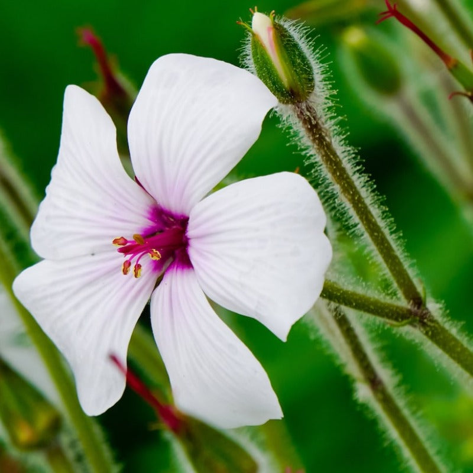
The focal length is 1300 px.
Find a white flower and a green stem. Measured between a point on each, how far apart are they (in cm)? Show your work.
White flower: pixel (173, 240), depth ~ 12.8 cm
Green stem: pixel (356, 201), depth ~ 12.0 cm
Difference in the image plane ~ 1.8 cm
Depth difference = 12.8 - 12.0 = 0.8 cm
Total distance = sqrt(difference in the image plane**2 + depth difference**2) = sqrt(1.8**2 + 0.8**2) = 2.0 cm
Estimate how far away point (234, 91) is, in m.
0.118
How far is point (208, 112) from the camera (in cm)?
12.0
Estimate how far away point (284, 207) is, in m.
0.114
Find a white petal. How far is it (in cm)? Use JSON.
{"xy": [87, 187], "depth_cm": 13.0}
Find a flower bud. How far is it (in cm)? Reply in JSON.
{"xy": [281, 60], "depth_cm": 12.1}
